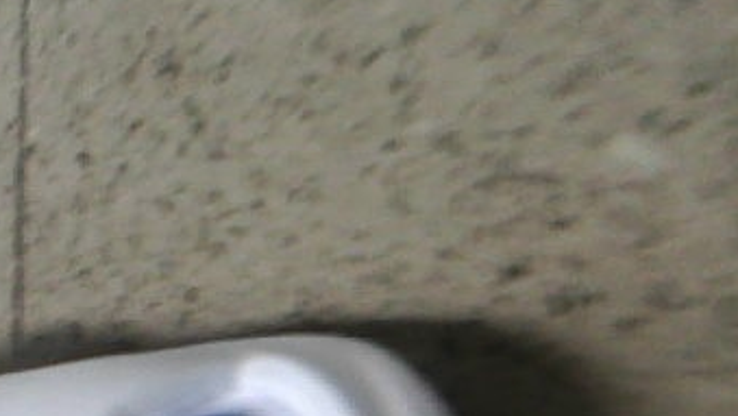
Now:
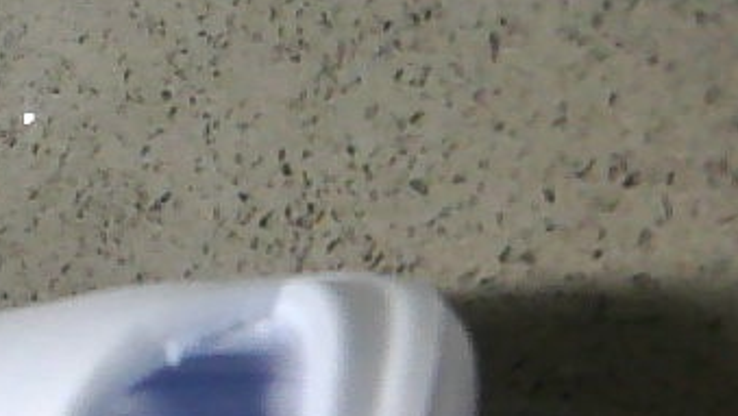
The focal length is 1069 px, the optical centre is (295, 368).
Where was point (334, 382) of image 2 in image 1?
moved
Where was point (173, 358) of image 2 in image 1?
moved
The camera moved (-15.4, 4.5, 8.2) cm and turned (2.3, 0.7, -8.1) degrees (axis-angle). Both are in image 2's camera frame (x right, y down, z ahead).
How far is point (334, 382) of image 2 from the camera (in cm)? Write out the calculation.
Match in image 1: it moved, so can't triangulate
Estimated depth ~ 8.4 cm
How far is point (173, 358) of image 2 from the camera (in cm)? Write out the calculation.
Match in image 1: it moved, so can't triangulate
Estimated depth ~ 11.7 cm
